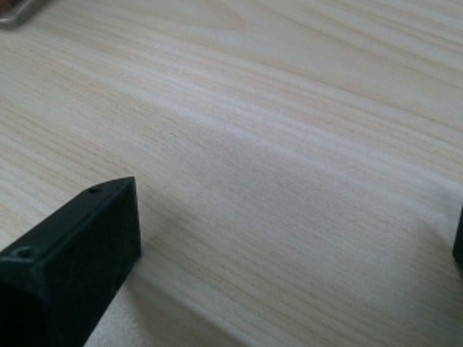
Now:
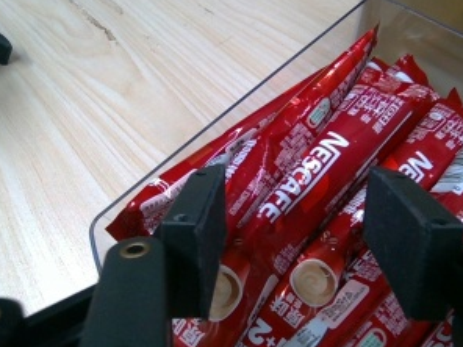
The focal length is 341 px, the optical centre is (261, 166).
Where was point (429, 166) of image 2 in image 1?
out of view
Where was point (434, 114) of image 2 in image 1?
out of view
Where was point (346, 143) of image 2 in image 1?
out of view
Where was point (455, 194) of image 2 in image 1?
out of view
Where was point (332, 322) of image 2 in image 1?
out of view
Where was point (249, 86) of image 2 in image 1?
out of view
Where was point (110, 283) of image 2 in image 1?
on the gripper
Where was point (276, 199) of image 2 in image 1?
out of view
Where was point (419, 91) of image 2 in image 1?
out of view
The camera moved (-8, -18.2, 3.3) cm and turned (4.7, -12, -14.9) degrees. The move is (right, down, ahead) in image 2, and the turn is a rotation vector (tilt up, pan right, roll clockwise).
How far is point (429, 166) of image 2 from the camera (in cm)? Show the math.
In image 1: out of view, so can't triangulate
Estimated depth ≈ 12.5 cm
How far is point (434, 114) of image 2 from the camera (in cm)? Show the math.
In image 1: out of view, so can't triangulate
Estimated depth ≈ 13.9 cm
